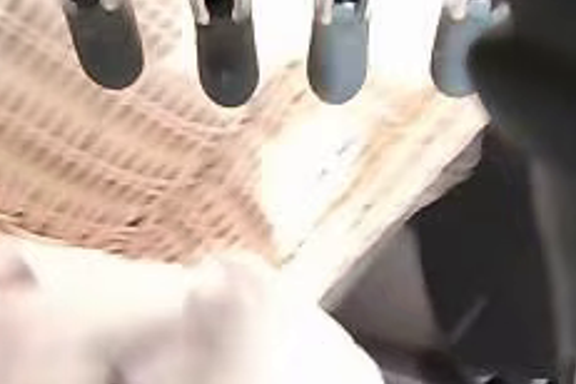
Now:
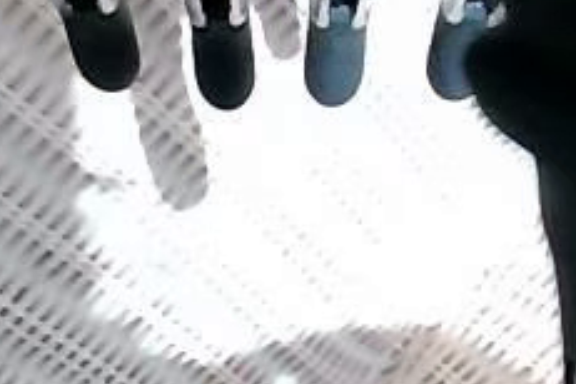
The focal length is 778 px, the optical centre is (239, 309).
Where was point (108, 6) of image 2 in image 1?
on the gripper
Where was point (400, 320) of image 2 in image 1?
out of view
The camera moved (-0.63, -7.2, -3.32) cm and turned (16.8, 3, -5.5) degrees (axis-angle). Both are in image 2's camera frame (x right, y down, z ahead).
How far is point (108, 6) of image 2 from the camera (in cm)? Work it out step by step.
Same point in image 1: it moves with the camera, so can't triangulate
Depth by eye: about 13.6 cm
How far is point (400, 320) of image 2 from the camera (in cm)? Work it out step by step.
Same point in image 1: out of view, so can't triangulate
Depth by eye: about 28.6 cm
